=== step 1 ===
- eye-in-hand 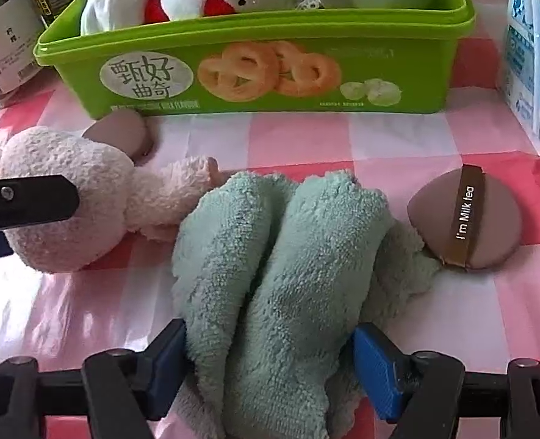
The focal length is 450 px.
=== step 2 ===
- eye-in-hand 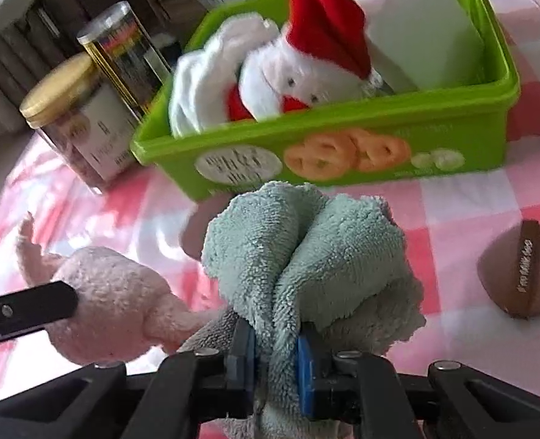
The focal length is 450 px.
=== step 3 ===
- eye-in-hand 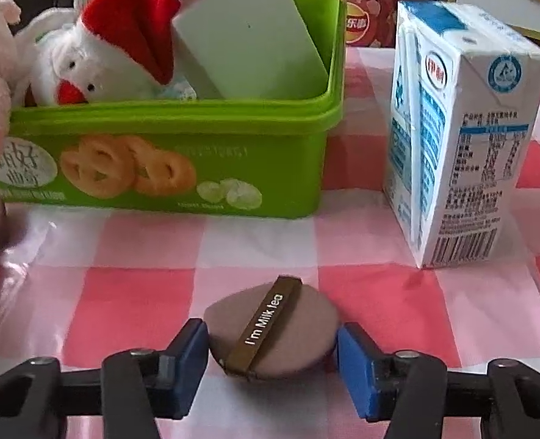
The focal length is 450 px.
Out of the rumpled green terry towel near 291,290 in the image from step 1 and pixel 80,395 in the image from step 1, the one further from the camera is the rumpled green terry towel near 291,290 in the image from step 1.
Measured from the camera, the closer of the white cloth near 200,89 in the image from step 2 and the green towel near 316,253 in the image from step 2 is the green towel.
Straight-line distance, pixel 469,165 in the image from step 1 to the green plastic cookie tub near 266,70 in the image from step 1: 11.3 cm.
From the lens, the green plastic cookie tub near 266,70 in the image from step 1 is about 23.1 cm away.
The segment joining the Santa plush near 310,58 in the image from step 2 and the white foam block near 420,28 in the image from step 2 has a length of 7.1 cm.
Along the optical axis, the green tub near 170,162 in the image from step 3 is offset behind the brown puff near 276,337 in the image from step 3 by 6.9 cm.
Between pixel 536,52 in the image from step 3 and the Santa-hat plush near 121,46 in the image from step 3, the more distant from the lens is the Santa-hat plush near 121,46 in the image from step 3.
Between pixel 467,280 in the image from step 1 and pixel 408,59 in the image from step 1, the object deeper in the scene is pixel 408,59 in the image from step 1.
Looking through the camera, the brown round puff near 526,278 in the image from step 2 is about 19.7 cm away.
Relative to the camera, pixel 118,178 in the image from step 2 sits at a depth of 41.3 cm.
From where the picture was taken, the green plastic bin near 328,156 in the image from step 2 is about 27.2 cm away.
